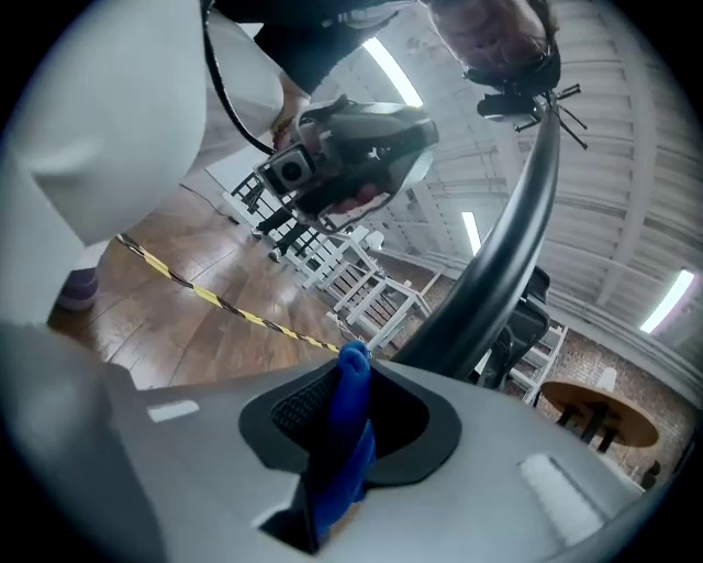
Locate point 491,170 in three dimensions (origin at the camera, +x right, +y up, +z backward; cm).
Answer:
(204.1, 159.3, -176.5)

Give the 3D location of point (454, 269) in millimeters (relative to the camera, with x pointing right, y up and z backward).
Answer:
(2672, 231, -4007)

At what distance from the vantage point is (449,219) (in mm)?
3372

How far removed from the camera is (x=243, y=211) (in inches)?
86.88

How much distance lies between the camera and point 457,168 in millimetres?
2223

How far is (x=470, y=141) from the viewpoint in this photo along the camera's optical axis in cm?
165.3

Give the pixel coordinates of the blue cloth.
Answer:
(343,441)

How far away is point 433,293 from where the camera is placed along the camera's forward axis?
398.3 cm

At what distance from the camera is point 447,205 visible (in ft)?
10.11

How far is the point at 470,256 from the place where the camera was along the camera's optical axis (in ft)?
11.84

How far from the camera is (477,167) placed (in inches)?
75.67
